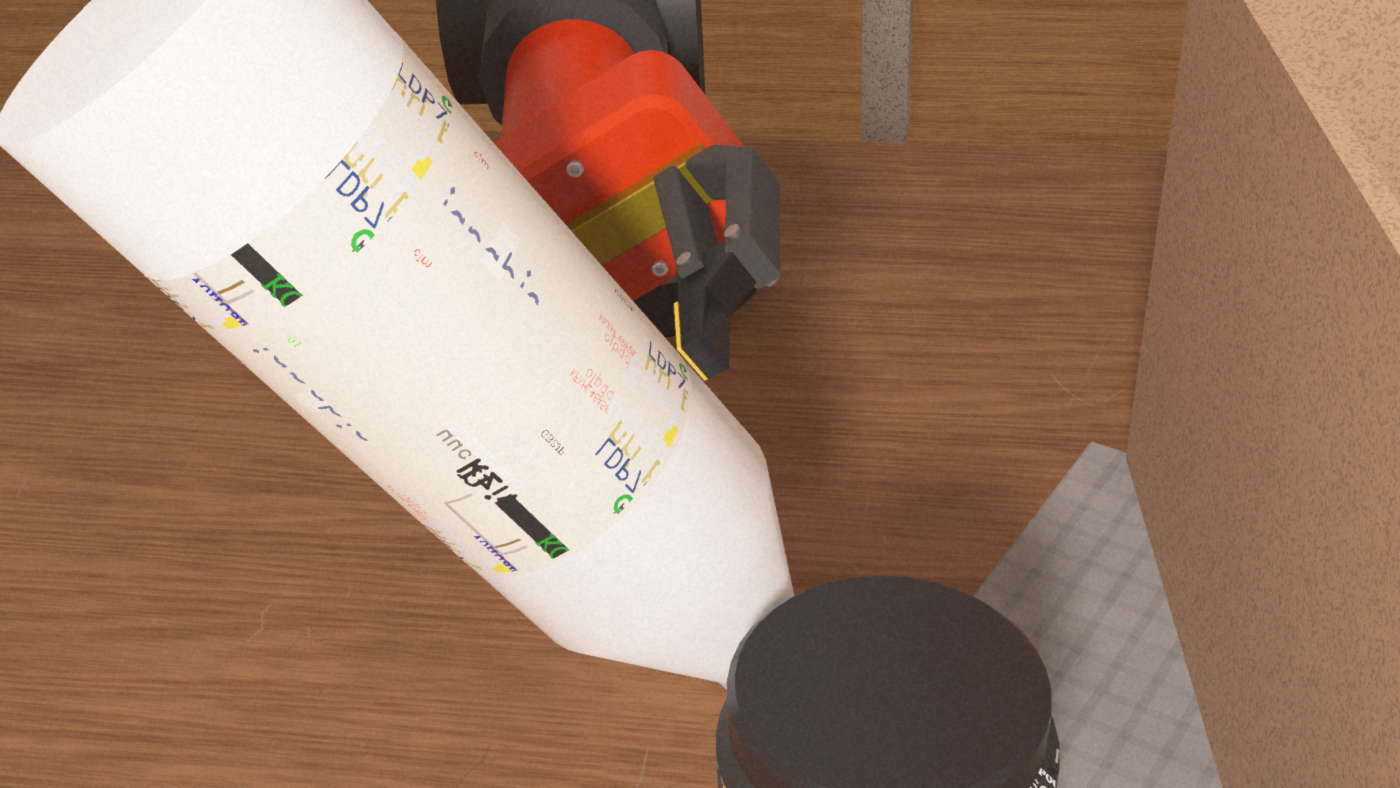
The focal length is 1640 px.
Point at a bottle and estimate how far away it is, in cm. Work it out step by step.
Position in the image: (414, 310)
Opposite edges: (325, 436), (540, 197)
Span in the image = sqrt((540 - 325)**2 + (436 - 197)**2) = 321 px
Real span ~ 7.3 cm
Depth = focal length * real span / span in the image = 1640 * 7.3 / 321 = 37.3 cm
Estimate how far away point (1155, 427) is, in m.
0.608
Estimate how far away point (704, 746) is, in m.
0.548
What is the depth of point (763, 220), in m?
0.437
